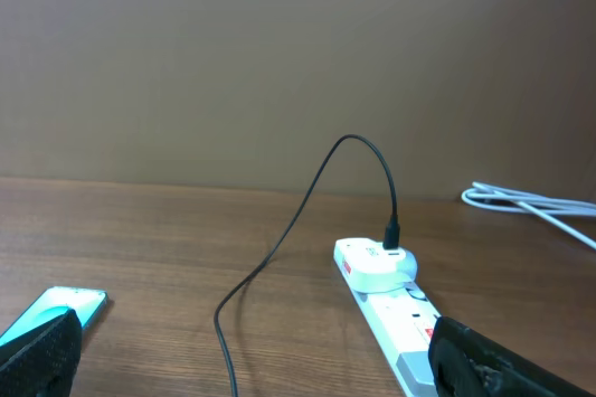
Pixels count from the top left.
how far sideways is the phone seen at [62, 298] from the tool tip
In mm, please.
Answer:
Taken left-right from the claw, the phone seen at [62, 298] is located 198 millimeters left.
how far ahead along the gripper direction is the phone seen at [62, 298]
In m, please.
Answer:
Looking down the gripper's axis, the fingertips are behind the phone seen at [62, 298] by 0.218 meters.
